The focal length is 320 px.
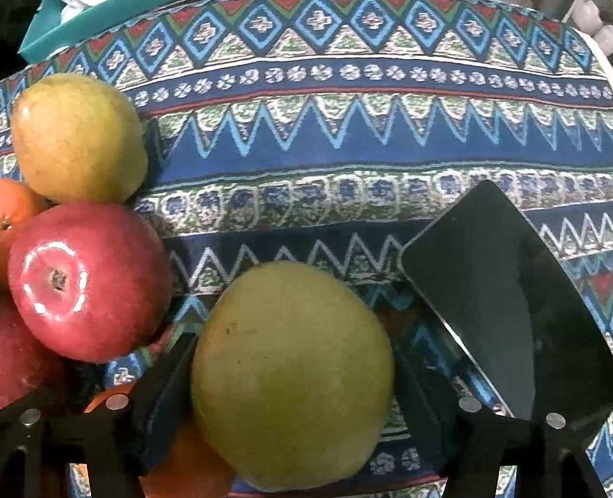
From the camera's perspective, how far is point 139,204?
15.6cm

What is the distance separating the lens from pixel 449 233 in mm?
138

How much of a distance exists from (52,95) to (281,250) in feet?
0.414

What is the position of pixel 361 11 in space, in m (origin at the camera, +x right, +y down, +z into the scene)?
(0.037, -0.154, 0.164)

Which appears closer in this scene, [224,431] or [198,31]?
[224,431]

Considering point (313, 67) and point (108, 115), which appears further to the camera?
point (313, 67)

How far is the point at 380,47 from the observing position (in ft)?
0.544

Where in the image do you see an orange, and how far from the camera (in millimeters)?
[189,483], 77 millimeters

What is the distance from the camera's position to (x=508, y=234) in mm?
136

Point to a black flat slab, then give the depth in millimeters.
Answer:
(514, 307), 126 millimeters

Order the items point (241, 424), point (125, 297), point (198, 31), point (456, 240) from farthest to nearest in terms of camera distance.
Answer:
point (198, 31), point (456, 240), point (125, 297), point (241, 424)

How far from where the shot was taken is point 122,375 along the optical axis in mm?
132

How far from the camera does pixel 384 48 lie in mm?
166

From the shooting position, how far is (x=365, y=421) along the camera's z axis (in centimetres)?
7.8

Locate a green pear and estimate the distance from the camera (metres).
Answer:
[293, 384], 0.075 metres

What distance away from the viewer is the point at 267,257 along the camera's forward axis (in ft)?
0.486

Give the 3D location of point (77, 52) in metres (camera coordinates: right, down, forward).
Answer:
(-0.177, -0.157, 0.168)

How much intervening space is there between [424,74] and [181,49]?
0.153m

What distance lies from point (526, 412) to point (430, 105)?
17.0 cm

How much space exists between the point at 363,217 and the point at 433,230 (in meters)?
0.034
